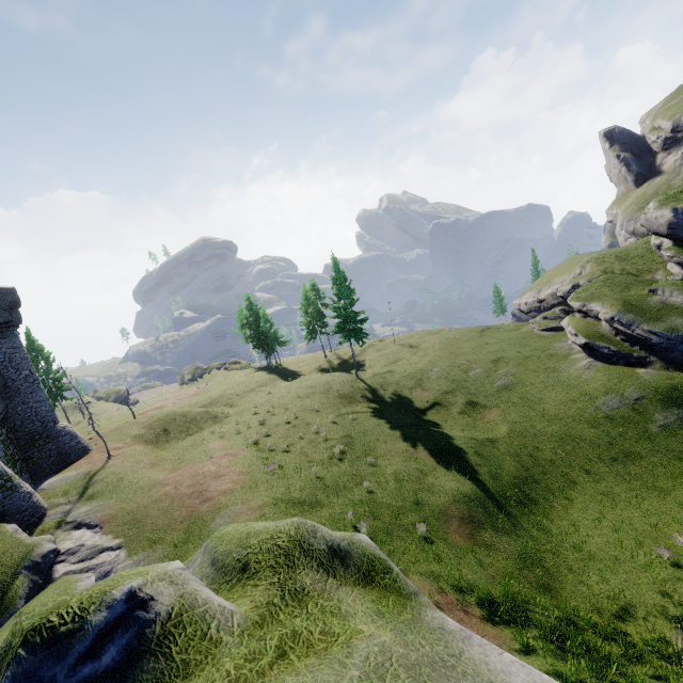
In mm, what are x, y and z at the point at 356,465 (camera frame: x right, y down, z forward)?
(1121, 9011, 24750)

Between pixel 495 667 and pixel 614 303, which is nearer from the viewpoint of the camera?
pixel 495 667

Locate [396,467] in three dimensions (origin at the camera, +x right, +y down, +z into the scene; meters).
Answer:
(3.99, 9.18, 24.78)

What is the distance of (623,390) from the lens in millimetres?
27406

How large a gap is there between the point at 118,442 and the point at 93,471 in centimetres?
532

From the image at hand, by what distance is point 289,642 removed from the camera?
7.77 feet

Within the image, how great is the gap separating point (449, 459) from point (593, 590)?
35.0 feet

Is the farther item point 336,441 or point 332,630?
point 336,441

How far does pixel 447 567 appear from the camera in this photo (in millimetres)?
16672

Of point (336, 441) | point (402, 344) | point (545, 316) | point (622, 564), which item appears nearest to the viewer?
point (622, 564)

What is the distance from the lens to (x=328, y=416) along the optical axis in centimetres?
3319

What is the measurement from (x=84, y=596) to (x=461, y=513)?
22229mm

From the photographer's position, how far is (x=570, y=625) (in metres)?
14.2

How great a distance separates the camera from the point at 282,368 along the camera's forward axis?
53.4 metres

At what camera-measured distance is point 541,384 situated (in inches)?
1278

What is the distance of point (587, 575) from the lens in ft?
56.6

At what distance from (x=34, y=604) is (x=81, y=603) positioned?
65.2ft

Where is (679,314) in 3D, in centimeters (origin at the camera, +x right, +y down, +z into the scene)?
(2755, -222, 2786)

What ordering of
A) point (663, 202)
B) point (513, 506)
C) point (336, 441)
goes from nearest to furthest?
point (513, 506) < point (336, 441) < point (663, 202)

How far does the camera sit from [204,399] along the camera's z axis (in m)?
44.5

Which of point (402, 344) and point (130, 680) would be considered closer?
point (130, 680)

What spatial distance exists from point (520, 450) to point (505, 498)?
5.37 m

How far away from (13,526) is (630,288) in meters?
50.2
